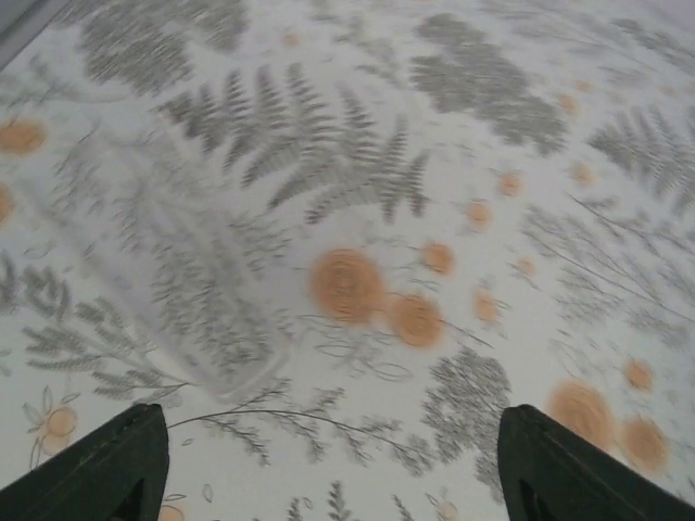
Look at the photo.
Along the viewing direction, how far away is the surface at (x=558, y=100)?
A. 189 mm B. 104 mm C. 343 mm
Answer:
C. 343 mm
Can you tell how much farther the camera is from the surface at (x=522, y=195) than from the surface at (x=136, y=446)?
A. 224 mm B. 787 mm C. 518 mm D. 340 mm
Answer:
A. 224 mm
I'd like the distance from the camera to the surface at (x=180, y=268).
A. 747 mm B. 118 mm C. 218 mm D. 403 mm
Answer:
C. 218 mm
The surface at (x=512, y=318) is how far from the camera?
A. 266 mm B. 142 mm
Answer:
A. 266 mm
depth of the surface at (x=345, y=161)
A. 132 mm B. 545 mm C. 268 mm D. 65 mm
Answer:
C. 268 mm
